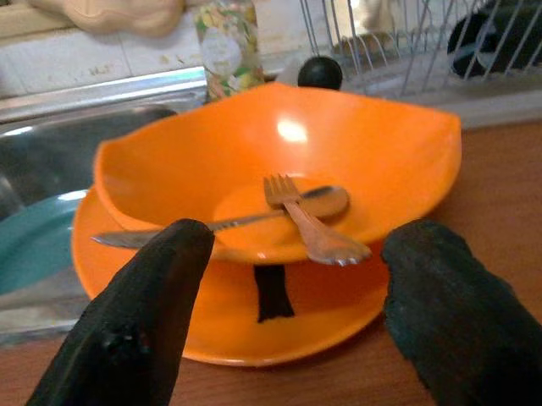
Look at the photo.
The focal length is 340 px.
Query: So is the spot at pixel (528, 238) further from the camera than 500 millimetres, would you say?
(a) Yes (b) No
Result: b
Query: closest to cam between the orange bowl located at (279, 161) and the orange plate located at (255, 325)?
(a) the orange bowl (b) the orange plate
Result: b
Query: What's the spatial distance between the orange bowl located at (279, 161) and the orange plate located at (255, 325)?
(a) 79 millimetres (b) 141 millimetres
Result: b
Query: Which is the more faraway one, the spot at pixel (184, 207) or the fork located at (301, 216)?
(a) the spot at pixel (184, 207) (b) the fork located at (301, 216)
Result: a
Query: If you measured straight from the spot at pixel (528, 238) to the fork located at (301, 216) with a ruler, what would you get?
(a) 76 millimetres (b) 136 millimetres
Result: b
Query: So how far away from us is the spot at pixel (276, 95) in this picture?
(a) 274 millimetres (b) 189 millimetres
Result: a
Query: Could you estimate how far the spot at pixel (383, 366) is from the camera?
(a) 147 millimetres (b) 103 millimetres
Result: a
